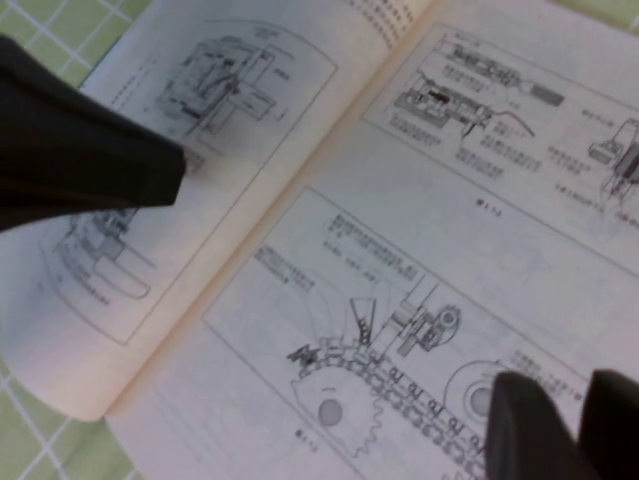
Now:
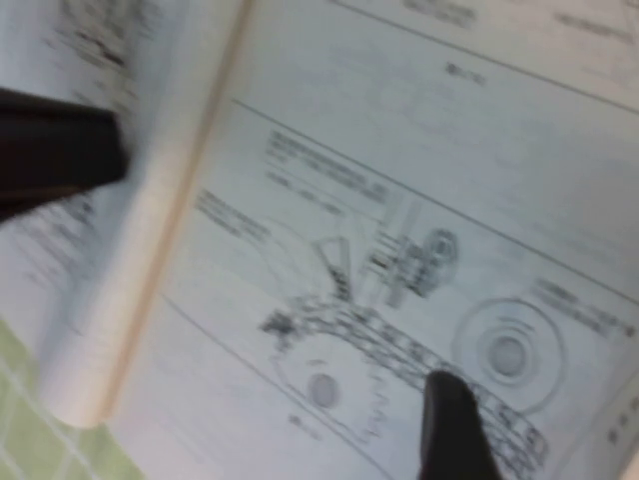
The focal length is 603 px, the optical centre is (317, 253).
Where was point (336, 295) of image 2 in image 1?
[358, 340]
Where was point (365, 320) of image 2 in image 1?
[377, 362]
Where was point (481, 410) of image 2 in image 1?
[458, 439]
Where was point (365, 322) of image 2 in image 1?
[377, 363]
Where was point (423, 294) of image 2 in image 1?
[428, 349]
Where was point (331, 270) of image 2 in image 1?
[358, 321]
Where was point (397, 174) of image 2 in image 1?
[424, 259]
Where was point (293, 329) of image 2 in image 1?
[315, 361]
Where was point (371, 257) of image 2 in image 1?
[392, 316]
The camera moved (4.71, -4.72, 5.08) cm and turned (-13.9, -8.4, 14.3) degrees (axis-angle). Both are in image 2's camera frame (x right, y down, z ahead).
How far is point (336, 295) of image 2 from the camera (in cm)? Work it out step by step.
Match in image 1: (358, 340)
Lens distortion: small
Without the rotation = (358, 340) rotated by (13.9, 8.4, -14.3) degrees = (450, 170)
Parallax in y = 170 − 295 = -125 px
Pixels from centre = 170 − 253 = -83 px
Depth = (focal length × move down − pixels from centre × move ahead) ÷ parallax = (603 × (-4.72) − (-83) × 5.08) ÷ (-125) = (-2846.16 − (-421.64)) ÷ (-125) = -2424.52 ÷ (-125) = 19.4 cm
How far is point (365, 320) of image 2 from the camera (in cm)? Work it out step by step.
Match in image 1: (377, 362)
Lens distortion: small
Without the rotation = (377, 362) rotated by (13.9, 8.4, -14.3) degrees = (474, 187)
Parallax in y = 187 − 320 = -133 px
Pixels from centre = 187 − 253 = -66 px
Depth = (focal length × move down − pixels from centre × move ahead) ÷ parallax = (603 × (-4.72) − (-66) × 5.08) ÷ (-133) = (-2846.16 − (-335.28)) ÷ (-133) = -2510.88 ÷ (-133) = 18.9 cm
